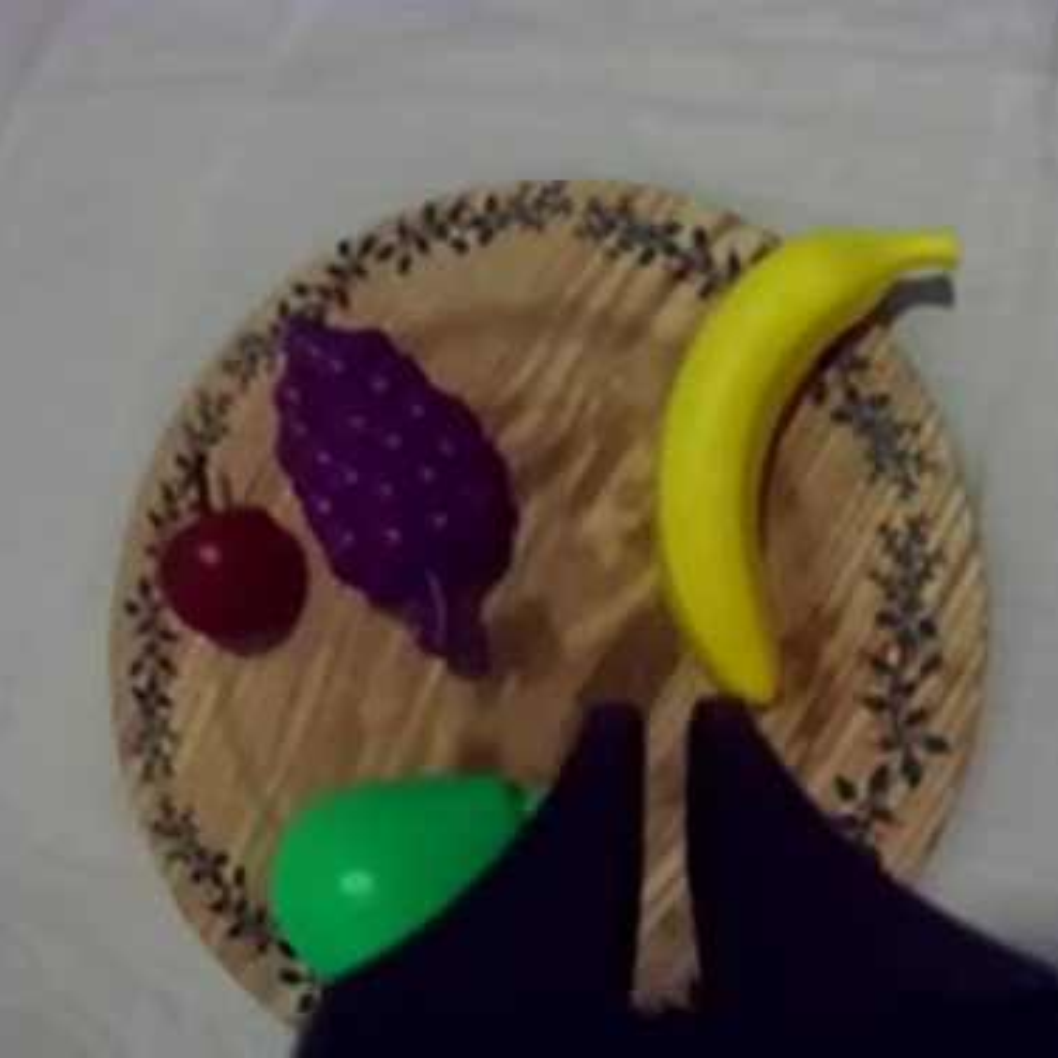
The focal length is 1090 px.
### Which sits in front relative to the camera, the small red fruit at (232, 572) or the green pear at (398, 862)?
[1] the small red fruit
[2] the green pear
2

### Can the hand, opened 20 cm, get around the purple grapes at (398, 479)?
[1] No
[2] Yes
2

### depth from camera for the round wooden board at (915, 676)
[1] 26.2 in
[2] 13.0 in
2

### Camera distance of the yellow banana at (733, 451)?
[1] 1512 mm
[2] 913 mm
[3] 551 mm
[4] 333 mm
4

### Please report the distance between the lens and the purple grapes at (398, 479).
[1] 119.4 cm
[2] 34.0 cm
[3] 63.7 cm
2

